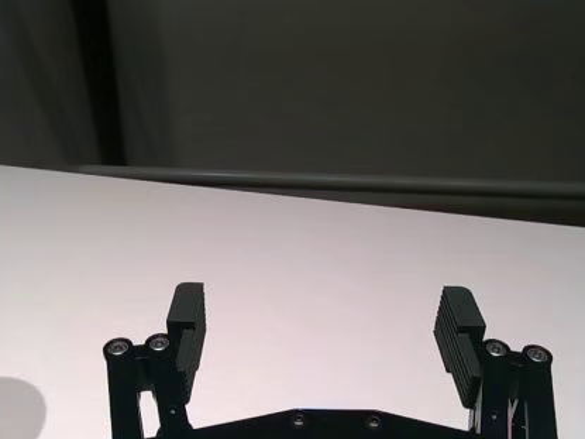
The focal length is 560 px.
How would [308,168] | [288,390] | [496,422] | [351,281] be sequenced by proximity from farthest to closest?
[308,168] > [351,281] > [288,390] > [496,422]

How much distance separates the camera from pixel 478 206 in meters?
0.908

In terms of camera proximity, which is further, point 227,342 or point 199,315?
point 227,342

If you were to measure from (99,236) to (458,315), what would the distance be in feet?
1.050

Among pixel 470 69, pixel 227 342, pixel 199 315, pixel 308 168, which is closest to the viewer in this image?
pixel 199 315

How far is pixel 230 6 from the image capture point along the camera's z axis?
2.795 ft

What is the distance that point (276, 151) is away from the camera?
3.174ft

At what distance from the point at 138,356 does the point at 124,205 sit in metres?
0.332

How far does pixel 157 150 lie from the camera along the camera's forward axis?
0.996 m

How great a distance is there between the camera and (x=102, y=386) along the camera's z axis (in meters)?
0.285

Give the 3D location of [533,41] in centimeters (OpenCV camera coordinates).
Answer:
(36.2, -26.7, 84.0)

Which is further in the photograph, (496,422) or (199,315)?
(199,315)

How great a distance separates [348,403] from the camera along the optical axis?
277mm

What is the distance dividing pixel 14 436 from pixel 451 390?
216mm

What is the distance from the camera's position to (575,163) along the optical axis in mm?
931

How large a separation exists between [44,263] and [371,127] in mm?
651

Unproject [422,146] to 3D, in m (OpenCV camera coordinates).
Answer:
(0.217, -0.123, 0.939)

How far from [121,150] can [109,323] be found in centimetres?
76.7

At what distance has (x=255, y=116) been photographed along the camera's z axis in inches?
36.89

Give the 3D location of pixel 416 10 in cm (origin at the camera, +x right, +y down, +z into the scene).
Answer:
(18.4, -30.9, 83.1)

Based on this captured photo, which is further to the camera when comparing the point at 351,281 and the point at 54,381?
the point at 351,281

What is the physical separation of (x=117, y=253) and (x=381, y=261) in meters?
0.186

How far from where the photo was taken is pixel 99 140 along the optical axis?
40.16 inches
